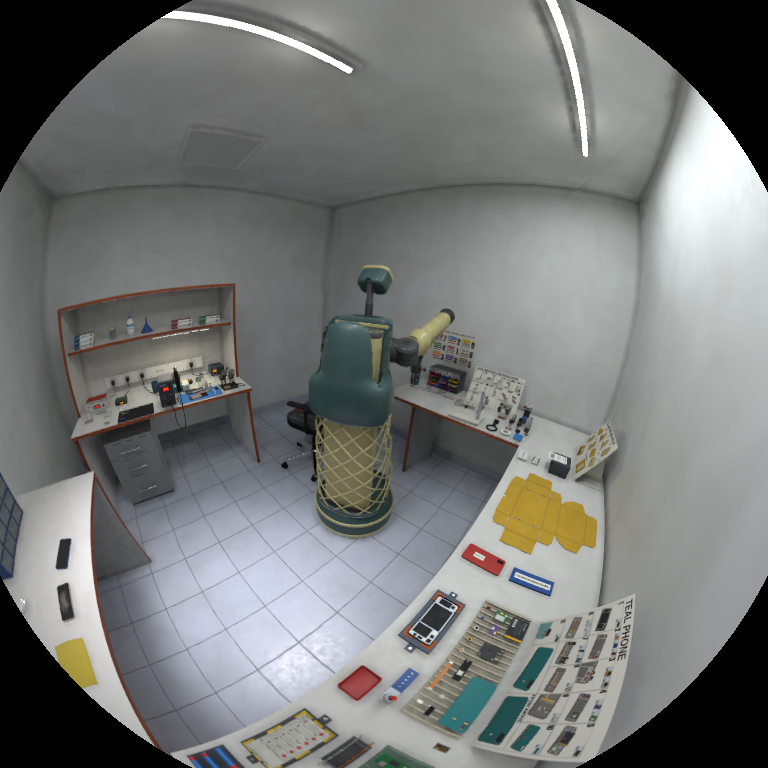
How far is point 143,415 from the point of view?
3.876 ft

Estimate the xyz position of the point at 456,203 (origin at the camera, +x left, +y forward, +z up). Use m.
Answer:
(-0.633, 1.816, 1.576)

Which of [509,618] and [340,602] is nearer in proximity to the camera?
[509,618]

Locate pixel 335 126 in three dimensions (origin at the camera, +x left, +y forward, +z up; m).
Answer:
(0.296, 0.999, 1.573)

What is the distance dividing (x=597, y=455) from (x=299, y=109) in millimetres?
2494

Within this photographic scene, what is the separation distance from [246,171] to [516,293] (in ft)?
8.202

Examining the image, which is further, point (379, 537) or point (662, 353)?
point (379, 537)

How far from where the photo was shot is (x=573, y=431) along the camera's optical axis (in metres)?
1.585

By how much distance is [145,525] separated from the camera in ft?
3.612

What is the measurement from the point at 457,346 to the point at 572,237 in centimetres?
134.7

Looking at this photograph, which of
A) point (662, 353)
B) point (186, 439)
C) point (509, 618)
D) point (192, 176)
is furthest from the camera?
point (186, 439)

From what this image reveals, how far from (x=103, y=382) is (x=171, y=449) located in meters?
1.001

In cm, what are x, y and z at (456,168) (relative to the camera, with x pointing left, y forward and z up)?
(-55.7, 144.7, 165.6)

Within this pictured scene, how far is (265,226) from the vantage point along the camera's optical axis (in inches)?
88.21

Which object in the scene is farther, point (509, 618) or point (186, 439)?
point (186, 439)

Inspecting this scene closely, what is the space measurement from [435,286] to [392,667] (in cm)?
243.1

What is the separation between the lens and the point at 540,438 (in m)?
1.478

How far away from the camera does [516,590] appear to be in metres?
0.550

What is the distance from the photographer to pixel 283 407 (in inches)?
124.88

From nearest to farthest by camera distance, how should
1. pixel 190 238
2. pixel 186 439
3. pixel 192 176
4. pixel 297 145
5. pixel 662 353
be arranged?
pixel 662 353, pixel 297 145, pixel 192 176, pixel 190 238, pixel 186 439

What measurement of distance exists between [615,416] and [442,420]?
1.556 m

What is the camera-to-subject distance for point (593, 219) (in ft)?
3.795

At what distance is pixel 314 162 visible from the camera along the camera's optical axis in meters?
1.490
